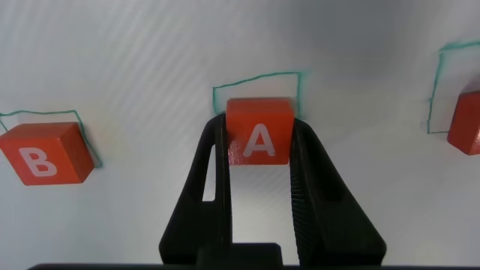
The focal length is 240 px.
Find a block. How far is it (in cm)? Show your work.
Pixel: (43, 147)
Endpoints: (45, 123), (48, 183)
Size in pixels = sqrt((48 - 45)**2 + (183 - 123)**2) = 60 px
Real size ~ 3.1 cm
Distance = focal length * real size / size in pixels = 240 * 3.1 / 60 = 12.4 cm
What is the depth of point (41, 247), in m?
0.173
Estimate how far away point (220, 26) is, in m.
0.102
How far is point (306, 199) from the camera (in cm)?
8.0
